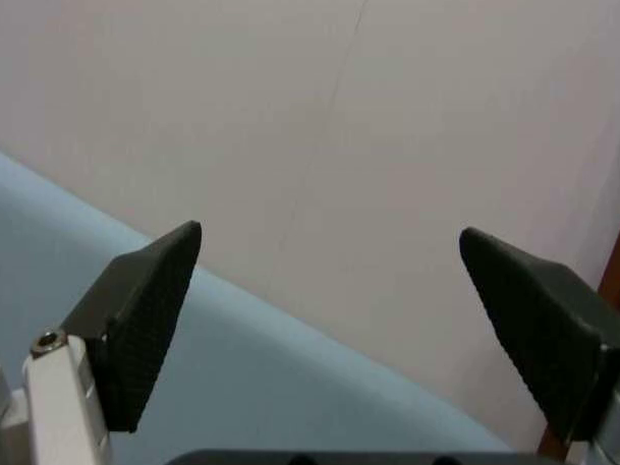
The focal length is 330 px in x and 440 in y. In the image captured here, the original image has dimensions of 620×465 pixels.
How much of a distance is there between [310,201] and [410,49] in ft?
1.137

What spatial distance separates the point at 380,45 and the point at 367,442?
65.2 centimetres

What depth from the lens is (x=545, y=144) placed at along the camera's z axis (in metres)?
0.828

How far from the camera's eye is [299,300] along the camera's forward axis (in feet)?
2.494

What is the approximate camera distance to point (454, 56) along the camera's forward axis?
77.3 cm

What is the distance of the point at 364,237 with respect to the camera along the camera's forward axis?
0.776 metres

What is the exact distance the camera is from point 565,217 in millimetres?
853

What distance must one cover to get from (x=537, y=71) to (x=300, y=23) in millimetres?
582

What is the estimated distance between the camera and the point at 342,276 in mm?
774

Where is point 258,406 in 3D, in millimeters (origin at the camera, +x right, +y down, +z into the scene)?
(-106, 264, 660)

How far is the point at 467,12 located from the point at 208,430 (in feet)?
2.936

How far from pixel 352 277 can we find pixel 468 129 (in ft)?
1.258

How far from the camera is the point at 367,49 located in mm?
734

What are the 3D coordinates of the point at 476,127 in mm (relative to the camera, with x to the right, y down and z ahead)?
(400, -188, 796)

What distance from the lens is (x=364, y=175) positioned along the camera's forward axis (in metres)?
0.763

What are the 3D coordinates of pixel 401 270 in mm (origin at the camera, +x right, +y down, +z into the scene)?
(220, 68, 797)

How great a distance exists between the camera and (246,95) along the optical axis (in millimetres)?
690

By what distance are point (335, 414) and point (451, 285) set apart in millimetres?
376
